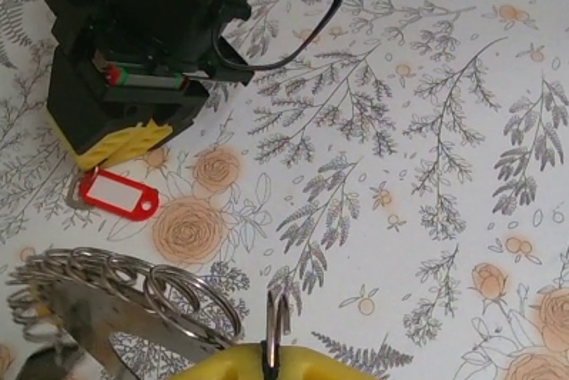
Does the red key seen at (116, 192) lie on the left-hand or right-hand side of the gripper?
left
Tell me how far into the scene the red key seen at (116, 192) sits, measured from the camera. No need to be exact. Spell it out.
thirteen inches
